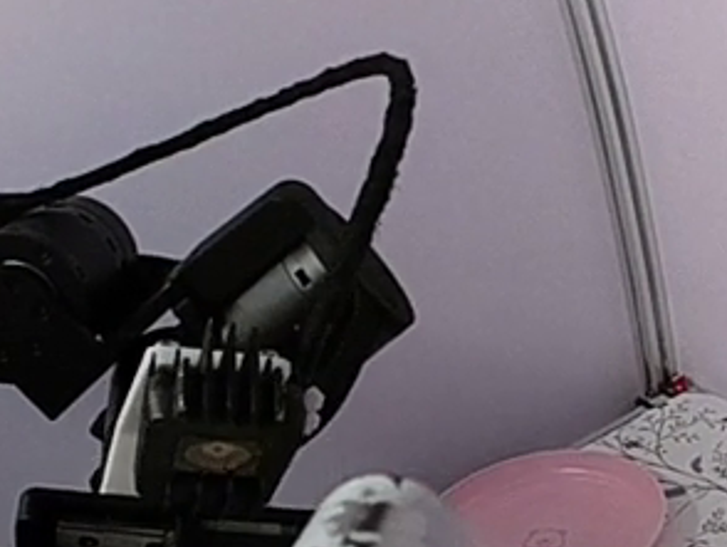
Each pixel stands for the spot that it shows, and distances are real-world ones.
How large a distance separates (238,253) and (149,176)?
0.39 metres

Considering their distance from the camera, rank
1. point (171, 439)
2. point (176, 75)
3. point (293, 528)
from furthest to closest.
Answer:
point (176, 75) > point (293, 528) > point (171, 439)

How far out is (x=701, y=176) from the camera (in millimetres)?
714

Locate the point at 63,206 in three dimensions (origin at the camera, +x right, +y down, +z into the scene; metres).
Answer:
(-0.115, -0.027, 0.311)

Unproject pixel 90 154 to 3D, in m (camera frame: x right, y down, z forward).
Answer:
(-0.208, -0.094, 0.621)

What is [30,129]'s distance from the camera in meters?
0.60

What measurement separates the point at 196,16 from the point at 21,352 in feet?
1.42

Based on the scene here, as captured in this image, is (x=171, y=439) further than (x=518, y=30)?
No

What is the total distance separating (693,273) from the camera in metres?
0.76

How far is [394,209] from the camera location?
72.5 centimetres

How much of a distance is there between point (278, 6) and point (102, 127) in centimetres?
17.2

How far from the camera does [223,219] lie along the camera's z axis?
0.67m

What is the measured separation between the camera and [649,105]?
744 millimetres

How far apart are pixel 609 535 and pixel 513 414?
217 mm

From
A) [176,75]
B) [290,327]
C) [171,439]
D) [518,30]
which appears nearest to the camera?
[171,439]

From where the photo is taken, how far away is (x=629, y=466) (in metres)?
0.65

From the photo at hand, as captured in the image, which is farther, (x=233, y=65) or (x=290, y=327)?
(x=233, y=65)

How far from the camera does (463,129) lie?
741 millimetres

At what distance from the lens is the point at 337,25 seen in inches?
26.89

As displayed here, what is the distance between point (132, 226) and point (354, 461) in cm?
28.7

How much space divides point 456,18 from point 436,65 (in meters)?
0.05

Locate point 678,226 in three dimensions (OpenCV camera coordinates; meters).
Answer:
(0.299, -0.049, 0.765)

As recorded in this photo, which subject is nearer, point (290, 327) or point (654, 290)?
point (290, 327)
